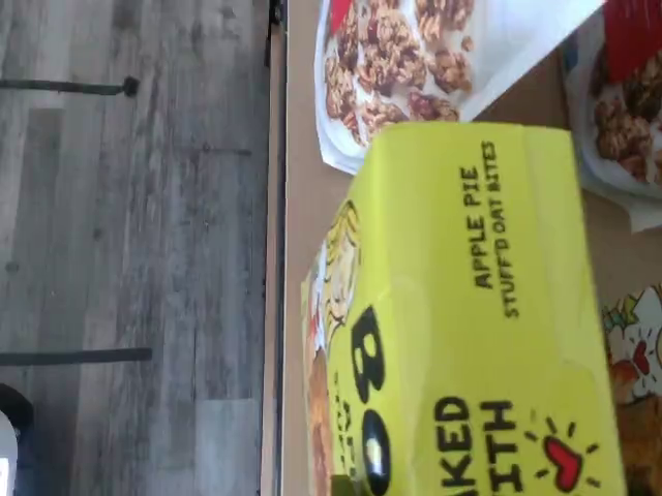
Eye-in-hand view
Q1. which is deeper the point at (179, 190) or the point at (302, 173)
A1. the point at (179, 190)

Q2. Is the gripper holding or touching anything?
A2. No gripper contact is clearly visible.

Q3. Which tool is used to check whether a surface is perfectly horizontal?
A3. A spirit level

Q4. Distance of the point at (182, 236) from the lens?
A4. 102.9 centimeters

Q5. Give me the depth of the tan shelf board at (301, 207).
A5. 29.7 centimeters

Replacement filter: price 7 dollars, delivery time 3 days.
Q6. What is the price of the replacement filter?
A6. 7 dollars

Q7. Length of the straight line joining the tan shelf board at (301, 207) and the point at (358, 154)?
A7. 3.9 centimeters

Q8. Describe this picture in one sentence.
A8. A yellow-green package labelled apple pie stuff'd oat bites is seen up close above a brown surface with other food packages, beside a grey wood-look floor.

